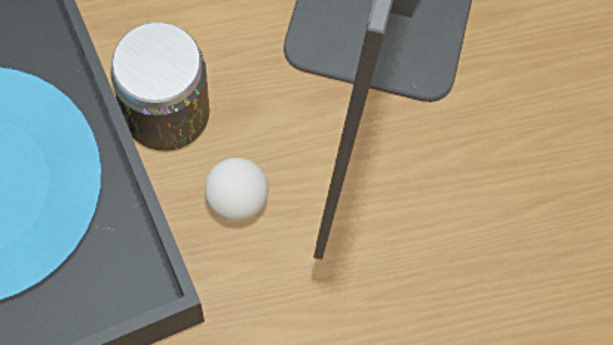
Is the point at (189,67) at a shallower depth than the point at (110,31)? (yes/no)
yes

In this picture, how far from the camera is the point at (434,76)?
92.6cm

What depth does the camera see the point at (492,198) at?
89.6cm

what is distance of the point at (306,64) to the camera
92.3cm

